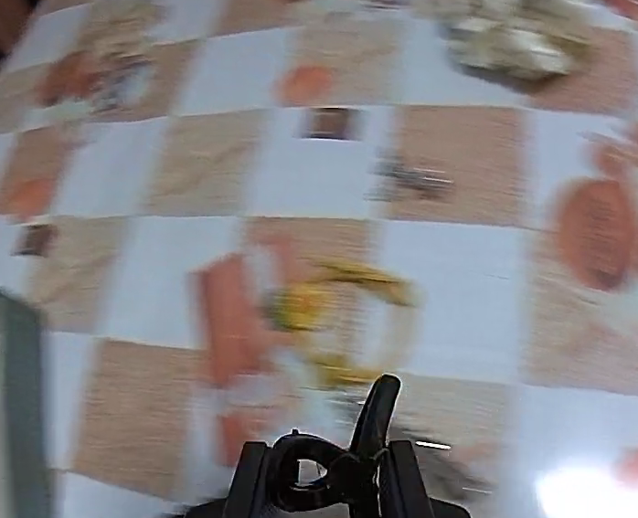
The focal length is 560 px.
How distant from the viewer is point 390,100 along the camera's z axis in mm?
272

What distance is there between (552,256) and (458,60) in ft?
0.388

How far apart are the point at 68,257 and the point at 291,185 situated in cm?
12.8

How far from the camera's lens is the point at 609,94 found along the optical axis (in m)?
0.242

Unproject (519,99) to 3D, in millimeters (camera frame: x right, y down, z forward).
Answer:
(96, -79, 253)

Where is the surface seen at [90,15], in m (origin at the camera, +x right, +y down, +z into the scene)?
(-0.178, -0.196, 0.388)

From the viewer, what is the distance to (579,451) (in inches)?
7.09

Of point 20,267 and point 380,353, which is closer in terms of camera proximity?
point 380,353

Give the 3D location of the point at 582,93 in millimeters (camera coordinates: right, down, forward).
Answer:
(127, -83, 246)

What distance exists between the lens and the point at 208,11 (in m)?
0.347

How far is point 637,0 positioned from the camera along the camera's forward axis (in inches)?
10.43

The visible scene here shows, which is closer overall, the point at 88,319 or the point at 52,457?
the point at 52,457

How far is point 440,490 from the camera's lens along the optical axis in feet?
0.616

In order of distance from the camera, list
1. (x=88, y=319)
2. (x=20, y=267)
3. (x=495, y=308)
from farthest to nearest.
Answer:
(x=20, y=267)
(x=88, y=319)
(x=495, y=308)

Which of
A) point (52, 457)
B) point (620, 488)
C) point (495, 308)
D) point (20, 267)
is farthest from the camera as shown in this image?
point (20, 267)

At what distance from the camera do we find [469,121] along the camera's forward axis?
0.833 ft

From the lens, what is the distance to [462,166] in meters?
0.244

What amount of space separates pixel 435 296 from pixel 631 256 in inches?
3.33

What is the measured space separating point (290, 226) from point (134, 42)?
20.3 centimetres

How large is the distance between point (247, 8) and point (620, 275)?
27.1 centimetres

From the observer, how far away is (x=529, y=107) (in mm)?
249

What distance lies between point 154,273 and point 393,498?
19.5cm

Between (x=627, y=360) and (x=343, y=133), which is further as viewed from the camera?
(x=343, y=133)
